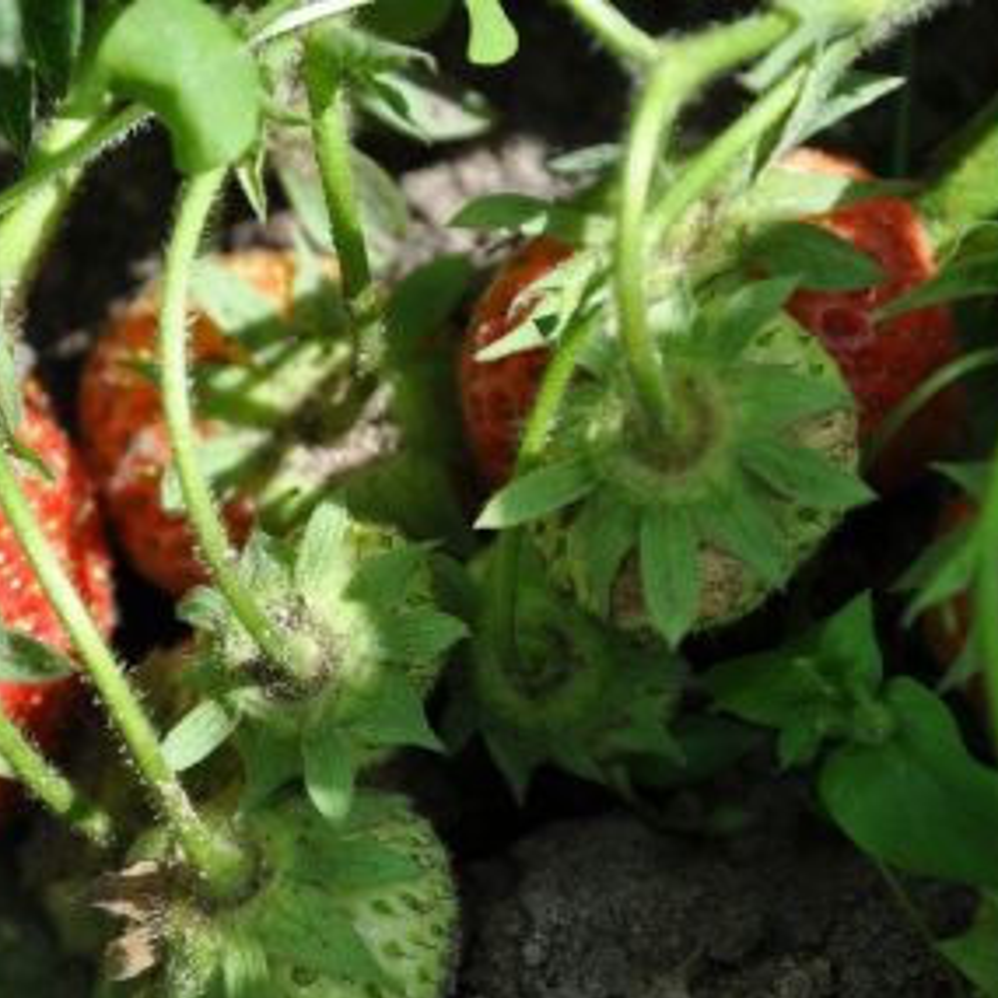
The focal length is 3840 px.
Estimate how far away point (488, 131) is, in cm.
34.6
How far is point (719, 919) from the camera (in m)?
0.29
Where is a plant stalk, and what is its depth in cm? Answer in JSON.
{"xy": [99, 656], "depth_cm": 26.3}
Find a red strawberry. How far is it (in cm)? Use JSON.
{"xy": [12, 593], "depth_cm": 30.2}
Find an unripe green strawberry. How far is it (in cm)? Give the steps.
Pixel: (702, 484)
Endpoints: (565, 586), (828, 358)
Apparent size = sqrt((828 - 565)**2 + (586 - 358)**2) = 348 px
Physical size ~ 2.5 cm
Depth = focal length * physical size / apparent size = 3840 * 2.5 / 348 = 27.6 cm
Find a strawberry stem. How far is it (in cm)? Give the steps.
Pixel: (187, 425)
Endpoints: (187, 180), (285, 674)
Apparent size = sqrt((285 - 187)**2 + (674 - 180)**2) = 504 px
Physical size ~ 3.5 cm
Depth = focal length * physical size / apparent size = 3840 * 3.5 / 504 = 26.7 cm
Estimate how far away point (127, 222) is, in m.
0.34
